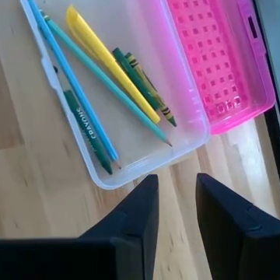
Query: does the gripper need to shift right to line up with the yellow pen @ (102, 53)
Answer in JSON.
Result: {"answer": false}
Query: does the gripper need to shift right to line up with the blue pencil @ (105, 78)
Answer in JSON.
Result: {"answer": false}
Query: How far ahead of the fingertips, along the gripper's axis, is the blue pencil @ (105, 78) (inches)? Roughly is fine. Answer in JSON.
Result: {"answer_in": 6}
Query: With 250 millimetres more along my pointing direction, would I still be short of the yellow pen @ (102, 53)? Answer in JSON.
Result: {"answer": false}
